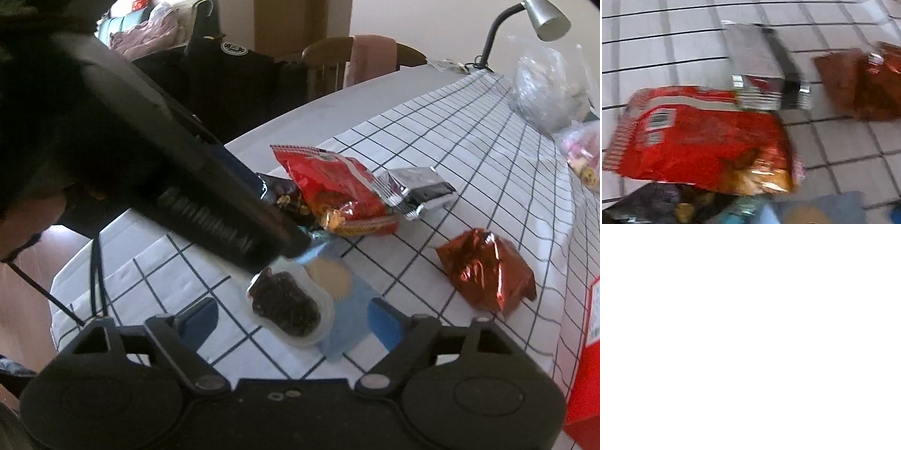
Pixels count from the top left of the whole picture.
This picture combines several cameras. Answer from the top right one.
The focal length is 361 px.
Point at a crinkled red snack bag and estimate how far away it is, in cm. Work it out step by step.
Pixel: (695, 142)
Opposite edges: (617, 124), (793, 153)
Size in pixels = sqrt((793 - 617)**2 + (153 - 124)**2) = 178 px
Physical size ~ 10.4 cm
Distance from the camera = focal length * physical size / size in pixels = 361 * 10.4 / 178 = 21.1 cm
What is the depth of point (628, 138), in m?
0.196
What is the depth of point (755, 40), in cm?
26.6
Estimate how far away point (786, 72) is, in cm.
23.0
